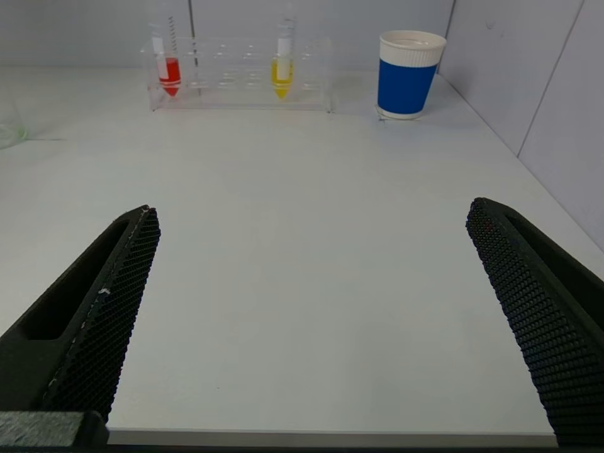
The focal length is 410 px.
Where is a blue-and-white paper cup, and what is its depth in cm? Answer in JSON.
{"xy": [411, 49], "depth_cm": 45.6}
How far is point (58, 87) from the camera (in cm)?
59.5
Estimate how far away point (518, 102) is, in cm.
44.5
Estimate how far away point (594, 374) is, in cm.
7.3
